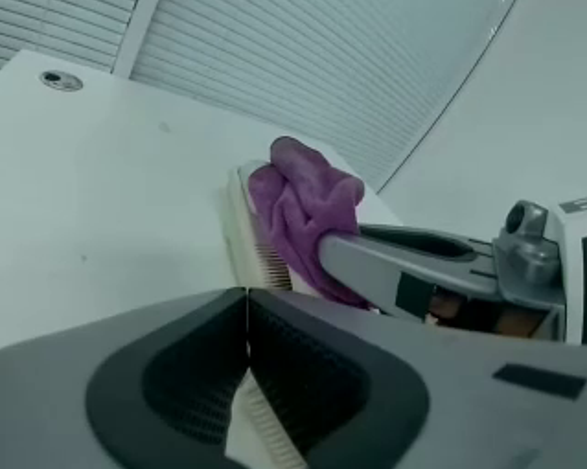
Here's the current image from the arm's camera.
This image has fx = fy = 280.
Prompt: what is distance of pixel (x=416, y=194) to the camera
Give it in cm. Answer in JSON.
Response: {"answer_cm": 111.9}

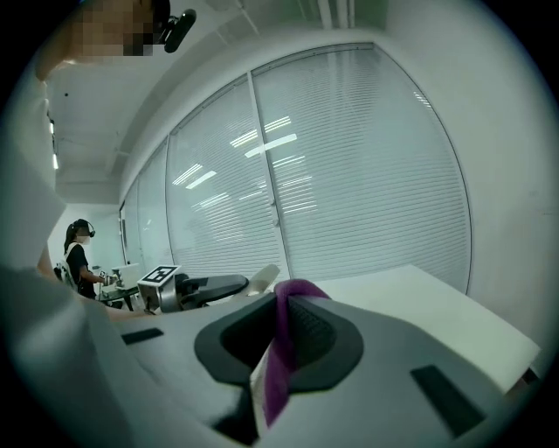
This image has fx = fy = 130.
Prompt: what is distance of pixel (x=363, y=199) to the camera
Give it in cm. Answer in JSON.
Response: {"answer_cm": 54.0}

